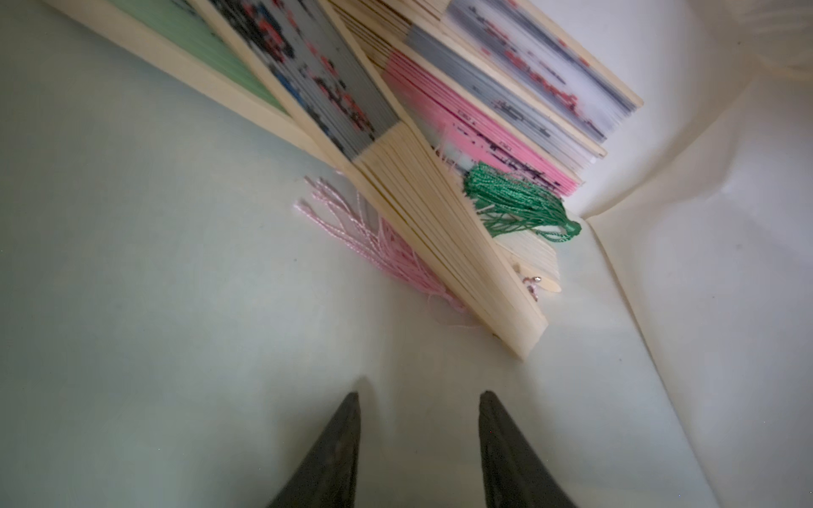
* **the green tassel in-plane gripper correction:** Right 6 cm and up 4 cm
* **the green tassel forward distance from tips along the gripper's pointing direction:** 10 cm
